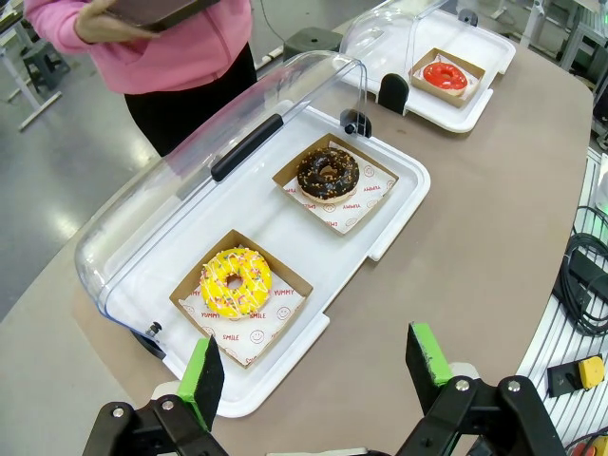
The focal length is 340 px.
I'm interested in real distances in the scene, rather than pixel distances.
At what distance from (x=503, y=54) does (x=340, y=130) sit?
542 millimetres

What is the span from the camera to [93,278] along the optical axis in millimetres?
289

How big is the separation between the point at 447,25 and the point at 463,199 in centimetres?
57.7

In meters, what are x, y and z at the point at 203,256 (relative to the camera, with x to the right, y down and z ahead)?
(-0.133, 0.033, 0.445)

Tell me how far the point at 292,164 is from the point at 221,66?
0.358 metres

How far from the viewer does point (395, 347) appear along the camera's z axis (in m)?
0.410

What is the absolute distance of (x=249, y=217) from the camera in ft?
1.664

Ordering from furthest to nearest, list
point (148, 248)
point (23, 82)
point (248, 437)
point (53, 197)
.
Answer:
point (23, 82) → point (53, 197) → point (248, 437) → point (148, 248)

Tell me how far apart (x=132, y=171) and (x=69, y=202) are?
450 mm

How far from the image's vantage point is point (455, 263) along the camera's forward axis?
0.458m

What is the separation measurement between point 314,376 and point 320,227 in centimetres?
20.7

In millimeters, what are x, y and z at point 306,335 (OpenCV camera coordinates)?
(3, 124, 401)

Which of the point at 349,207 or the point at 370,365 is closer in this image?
the point at 370,365

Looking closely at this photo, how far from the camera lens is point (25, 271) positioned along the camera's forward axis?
4.933ft

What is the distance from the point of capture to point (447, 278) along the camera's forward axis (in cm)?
44.9

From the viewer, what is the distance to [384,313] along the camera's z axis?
43.3 centimetres

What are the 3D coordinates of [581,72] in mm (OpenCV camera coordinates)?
(2019, -1160, 1695)

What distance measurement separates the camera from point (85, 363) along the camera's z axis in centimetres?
121.0

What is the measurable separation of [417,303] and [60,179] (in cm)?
223.6

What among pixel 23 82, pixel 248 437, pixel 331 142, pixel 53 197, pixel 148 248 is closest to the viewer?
pixel 148 248

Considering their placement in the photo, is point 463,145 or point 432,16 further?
point 432,16

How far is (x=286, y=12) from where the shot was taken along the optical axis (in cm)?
242.4

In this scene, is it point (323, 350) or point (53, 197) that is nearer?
point (323, 350)
